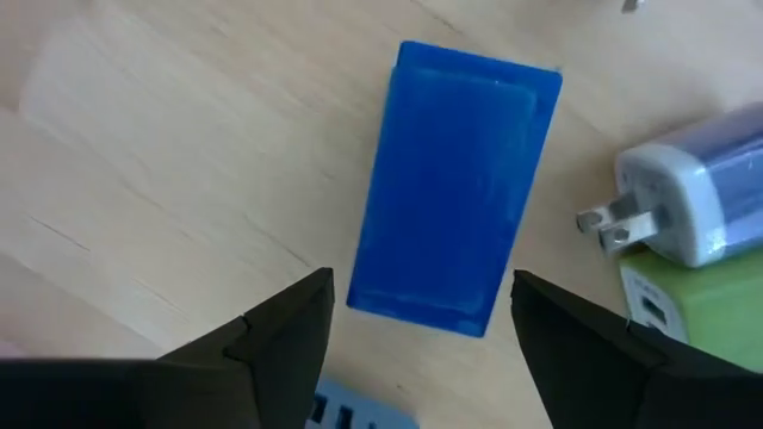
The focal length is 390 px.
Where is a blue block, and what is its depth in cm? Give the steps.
Position in the image: (459, 185)
Opposite edges: (419, 323), (482, 56)
Size in the image = sqrt((482 - 419)^2 + (323 - 56)^2) = 274 px
True size: about 6.1 cm
Depth = focal length * true size / size in the image = 390 * 6.1 / 274 = 8.7 cm
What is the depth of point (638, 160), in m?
0.095
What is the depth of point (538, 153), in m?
0.082
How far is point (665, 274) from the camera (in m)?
0.097
